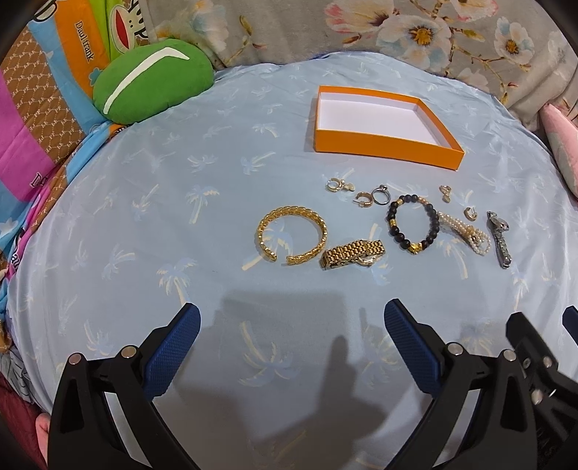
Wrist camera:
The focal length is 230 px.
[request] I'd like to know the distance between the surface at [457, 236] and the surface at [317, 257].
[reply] 151 millimetres
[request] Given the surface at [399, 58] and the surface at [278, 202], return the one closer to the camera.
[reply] the surface at [278, 202]
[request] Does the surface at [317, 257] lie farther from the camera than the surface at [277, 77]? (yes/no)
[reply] no
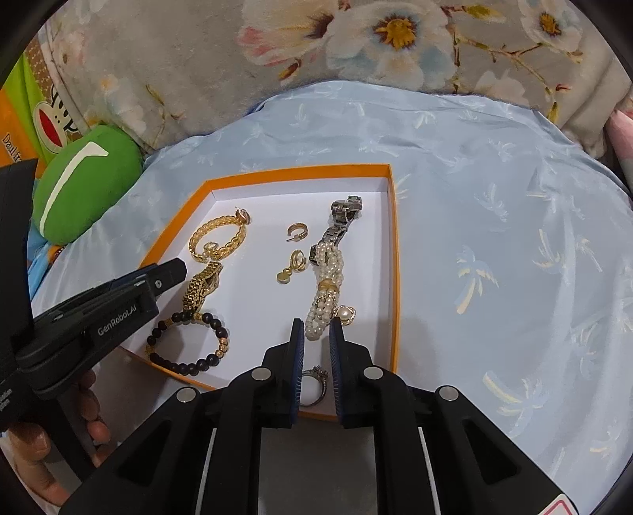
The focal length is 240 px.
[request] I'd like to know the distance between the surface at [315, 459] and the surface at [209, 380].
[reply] 82 millimetres
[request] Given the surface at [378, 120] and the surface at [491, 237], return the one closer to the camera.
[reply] the surface at [491, 237]
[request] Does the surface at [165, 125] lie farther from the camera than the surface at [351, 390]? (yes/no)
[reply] yes
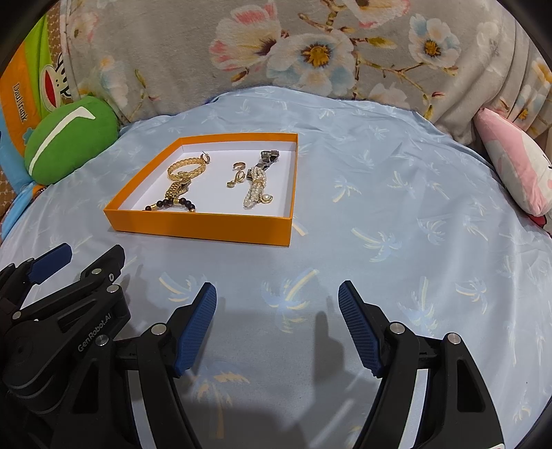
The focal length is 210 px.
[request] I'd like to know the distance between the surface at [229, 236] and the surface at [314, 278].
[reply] 82 millimetres
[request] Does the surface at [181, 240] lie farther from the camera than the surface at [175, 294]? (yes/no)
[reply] yes
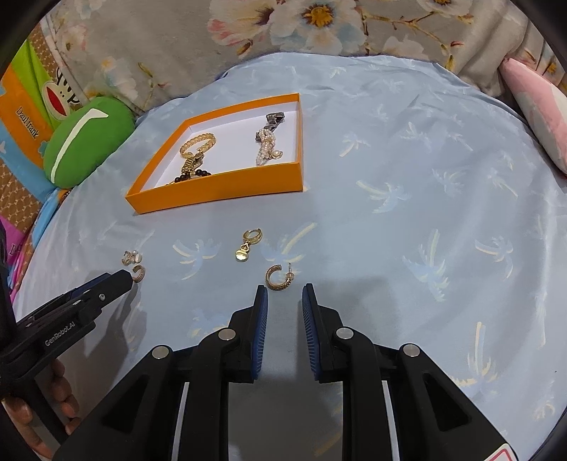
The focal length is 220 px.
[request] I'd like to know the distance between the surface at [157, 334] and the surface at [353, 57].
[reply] 626 millimetres
